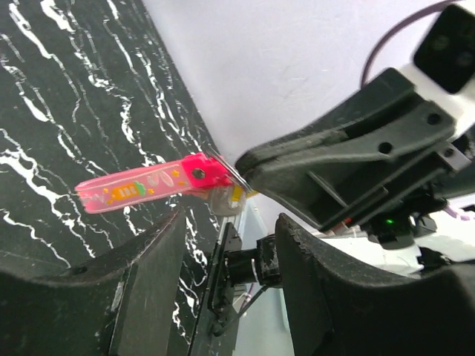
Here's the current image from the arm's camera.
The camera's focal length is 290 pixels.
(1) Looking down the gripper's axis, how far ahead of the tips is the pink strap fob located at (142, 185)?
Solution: 0.9 cm
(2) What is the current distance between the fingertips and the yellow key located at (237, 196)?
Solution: 1.2 cm
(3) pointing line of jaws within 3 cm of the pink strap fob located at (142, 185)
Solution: no
